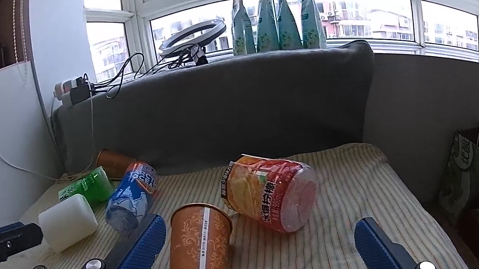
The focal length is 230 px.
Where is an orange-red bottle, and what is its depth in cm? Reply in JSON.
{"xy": [271, 193], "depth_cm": 22.9}
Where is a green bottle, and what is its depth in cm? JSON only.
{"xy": [85, 188], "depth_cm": 33.1}
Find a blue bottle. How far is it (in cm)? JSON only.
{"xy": [130, 195], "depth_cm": 28.4}
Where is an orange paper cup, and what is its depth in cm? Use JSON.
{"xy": [200, 249], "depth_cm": 18.9}
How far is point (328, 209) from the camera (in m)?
0.281
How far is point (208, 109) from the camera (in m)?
0.435
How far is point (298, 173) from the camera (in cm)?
23.7
